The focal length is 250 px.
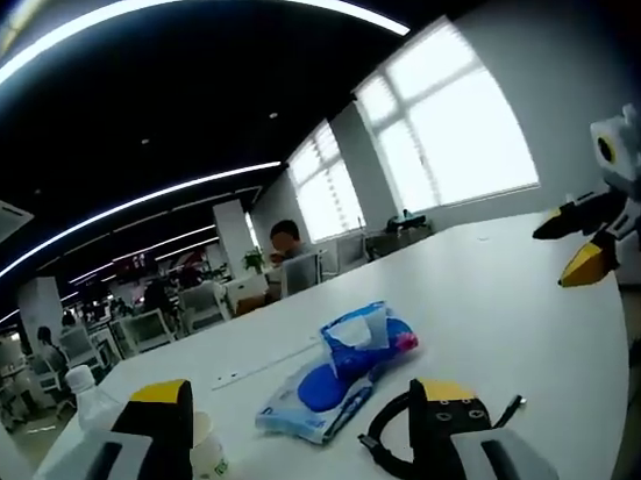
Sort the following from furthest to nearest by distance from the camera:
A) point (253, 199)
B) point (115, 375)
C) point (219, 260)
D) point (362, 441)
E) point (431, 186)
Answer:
point (253, 199) → point (219, 260) → point (431, 186) → point (115, 375) → point (362, 441)

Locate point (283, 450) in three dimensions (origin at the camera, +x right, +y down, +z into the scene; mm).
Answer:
(-41, 241, 204)

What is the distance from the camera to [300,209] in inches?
197.88

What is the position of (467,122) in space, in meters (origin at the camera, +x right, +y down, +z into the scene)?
(1.388, -1.152, 1.834)

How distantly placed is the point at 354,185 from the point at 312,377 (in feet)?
10.95

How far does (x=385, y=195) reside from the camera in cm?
302.4

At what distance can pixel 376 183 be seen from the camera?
310.5 cm

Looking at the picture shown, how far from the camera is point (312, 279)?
206.2cm

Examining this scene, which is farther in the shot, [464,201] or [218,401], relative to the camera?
[464,201]

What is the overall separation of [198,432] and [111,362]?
132.89 inches

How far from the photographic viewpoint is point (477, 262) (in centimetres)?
70.7

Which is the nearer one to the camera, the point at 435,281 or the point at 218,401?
the point at 218,401

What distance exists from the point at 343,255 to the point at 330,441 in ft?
8.98

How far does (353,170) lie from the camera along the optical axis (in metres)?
3.41

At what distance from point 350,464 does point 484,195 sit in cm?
240.4

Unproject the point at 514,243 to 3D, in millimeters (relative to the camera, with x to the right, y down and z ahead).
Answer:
(754, -11, 732)

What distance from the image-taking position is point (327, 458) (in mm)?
180

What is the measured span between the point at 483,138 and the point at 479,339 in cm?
220.1

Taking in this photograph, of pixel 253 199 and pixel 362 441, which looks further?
pixel 253 199

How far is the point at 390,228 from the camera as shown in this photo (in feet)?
8.94

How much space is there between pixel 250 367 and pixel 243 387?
8.3cm

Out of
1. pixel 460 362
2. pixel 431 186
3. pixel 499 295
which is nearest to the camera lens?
pixel 460 362

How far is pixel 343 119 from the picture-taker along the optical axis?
128.73 inches
